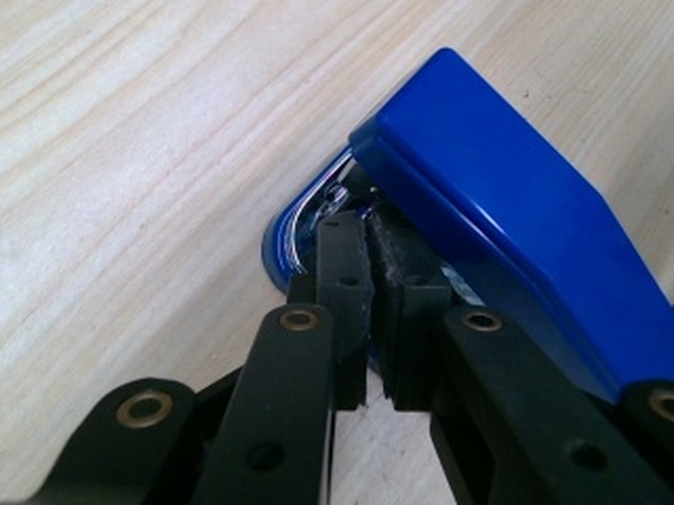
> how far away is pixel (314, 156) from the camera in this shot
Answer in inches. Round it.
5 in
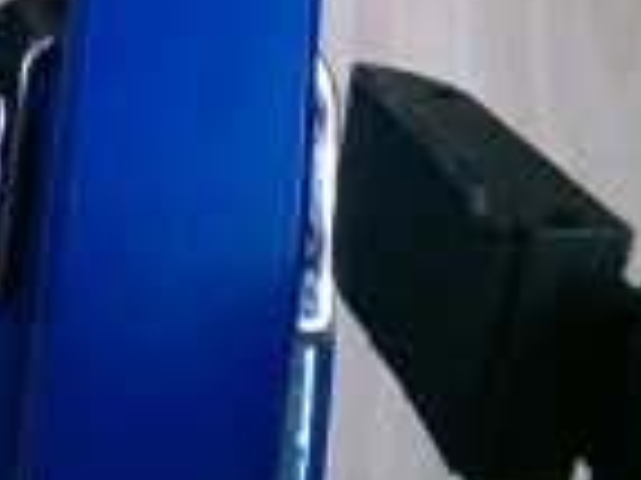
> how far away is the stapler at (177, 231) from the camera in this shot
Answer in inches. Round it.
3 in
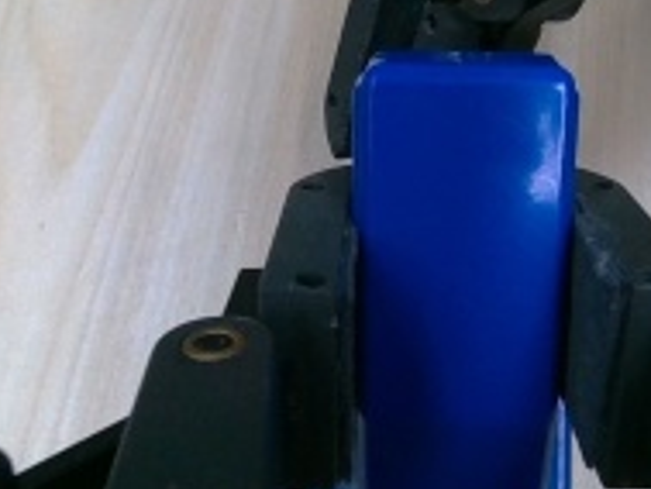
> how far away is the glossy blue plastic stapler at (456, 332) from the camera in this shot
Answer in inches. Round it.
3 in
